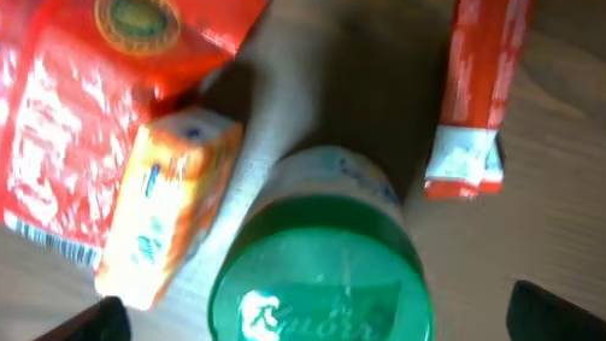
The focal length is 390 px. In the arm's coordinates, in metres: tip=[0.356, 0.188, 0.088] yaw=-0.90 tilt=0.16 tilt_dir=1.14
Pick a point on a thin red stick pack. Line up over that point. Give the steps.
Thin red stick pack: pixel (481, 74)
Where the gripper would land: (309, 310)
Offset right in the image ≈ 0.062 m
Offset up in the image ≈ 0.057 m
Image right, in the arm's axes = (cos(yaw), sin(yaw)) = (cos(-0.90), sin(-0.90)) = (0.622, -0.783)
Image up, in the arm's axes = (-sin(yaw), cos(yaw)) = (0.783, 0.622)
Move = offset right × image right + offset up × image up = 0.062 × (0.622, -0.783) + 0.057 × (0.783, 0.622) = (0.083, -0.013) m
Target = tip + move = (0.356, 0.188) + (0.083, -0.013) = (0.439, 0.175) m
Length of the move = √(0.083² + (-0.013)²) = 0.084 m
Lined up before the move (within 0.02 m)? 0.084 ≥ 0.02, so no
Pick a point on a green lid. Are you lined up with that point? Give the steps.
Green lid: pixel (321, 319)
Where the gripper would land: (309, 310)
Offset right in the image ≈ 0.003 m
Offset up in the image ≈ -0.002 m
Image right, in the arm's axes = (cos(yaw), sin(yaw)) = (cos(-0.90), sin(-0.90)) = (0.622, -0.783)
Image up, in the arm's axes = (-sin(yaw), cos(yaw)) = (0.783, 0.622)
Move = offset right × image right + offset up × image up = 0.003 × (0.622, -0.783) + (-0.002) × (0.783, 0.622) = (0.000, -0.004) m
Target = tip + move = (0.356, 0.188) + (0.000, -0.004) = (0.356, 0.184) m
Length of the move = √(0.000² + (-0.004)²) = 0.004 m
Lined up (within 0.02 m)? 0.004 < 0.02, so yes
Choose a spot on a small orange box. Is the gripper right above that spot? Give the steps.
Small orange box: pixel (168, 206)
Where the gripper would land: (309, 310)
Offset right in the image ≈ -0.054 m
Offset up in the image ≈ 0.011 m
Image right, in the arm's axes = (cos(yaw), sin(yaw)) = (cos(-0.90), sin(-0.90)) = (0.622, -0.783)
Image up, in the arm's axes = (-sin(yaw), cos(yaw)) = (0.783, 0.622)
Move = offset right × image right + offset up × image up = -0.054 × (0.622, -0.783) + 0.011 × (0.783, 0.622) = (-0.025, 0.049) m
Target = tip + move = (0.356, 0.188) + (-0.025, 0.049) = (0.331, 0.237) m
Length of the move = √((-0.025)² + 0.049²) = 0.055 m
Lined up (within 0.02 m)? 0.055 ≥ 0.02, so no
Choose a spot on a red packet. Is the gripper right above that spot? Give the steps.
Red packet: pixel (70, 98)
Where the gripper would land: (309, 310)
Offset right in the image ≈ -0.094 m
Offset up in the image ≈ 0.048 m
Image right, in the arm's axes = (cos(yaw), sin(yaw)) = (cos(-0.90), sin(-0.90)) = (0.622, -0.783)
Image up, in the arm's axes = (-sin(yaw), cos(yaw)) = (0.783, 0.622)
Move = offset right × image right + offset up × image up = -0.094 × (0.622, -0.783) + 0.048 × (0.783, 0.622) = (-0.021, 0.103) m
Target = tip + move = (0.356, 0.188) + (-0.021, 0.103) = (0.335, 0.291) m
Length of the move = √((-0.021)² + 0.103²) = 0.105 m
Lined up (within 0.02 m)? 0.105 ≥ 0.02, so no
